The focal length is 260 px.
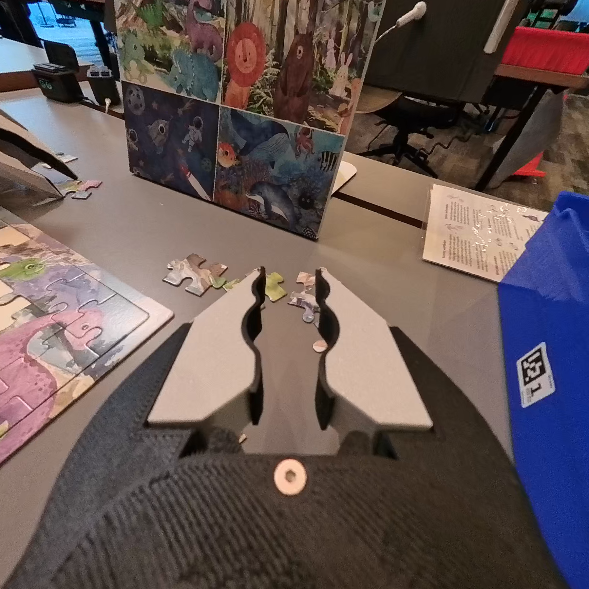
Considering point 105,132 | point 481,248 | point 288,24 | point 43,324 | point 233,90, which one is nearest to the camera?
point 43,324

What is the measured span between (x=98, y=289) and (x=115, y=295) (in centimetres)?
1.9

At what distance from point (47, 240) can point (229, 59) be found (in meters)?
0.272

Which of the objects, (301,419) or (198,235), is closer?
(301,419)

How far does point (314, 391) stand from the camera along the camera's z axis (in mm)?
198

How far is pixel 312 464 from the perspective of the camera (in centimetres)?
5.2

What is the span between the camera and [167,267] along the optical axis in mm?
269

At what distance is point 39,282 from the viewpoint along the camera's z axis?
0.242 metres

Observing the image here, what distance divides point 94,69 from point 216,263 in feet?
2.061

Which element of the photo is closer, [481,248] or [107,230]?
[107,230]

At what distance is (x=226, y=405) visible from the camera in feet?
0.217

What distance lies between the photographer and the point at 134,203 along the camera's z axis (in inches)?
13.40

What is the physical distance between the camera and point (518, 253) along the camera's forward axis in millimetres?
335

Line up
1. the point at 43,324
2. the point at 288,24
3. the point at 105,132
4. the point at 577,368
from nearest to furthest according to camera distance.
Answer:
the point at 577,368 → the point at 43,324 → the point at 288,24 → the point at 105,132

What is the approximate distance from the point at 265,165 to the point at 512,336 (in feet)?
0.980

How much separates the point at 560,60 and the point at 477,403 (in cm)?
151.2

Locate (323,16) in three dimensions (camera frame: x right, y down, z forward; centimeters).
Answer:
(2.5, -24.1, 23.1)

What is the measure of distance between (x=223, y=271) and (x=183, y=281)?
40 mm

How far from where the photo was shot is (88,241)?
0.939ft

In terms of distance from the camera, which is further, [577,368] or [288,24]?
[288,24]

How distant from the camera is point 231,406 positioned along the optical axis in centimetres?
6.7

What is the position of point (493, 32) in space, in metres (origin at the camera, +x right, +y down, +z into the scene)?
(0.164, -0.215, 0.220)

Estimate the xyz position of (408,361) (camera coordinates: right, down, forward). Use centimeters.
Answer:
(3.4, 2.0, 8.0)
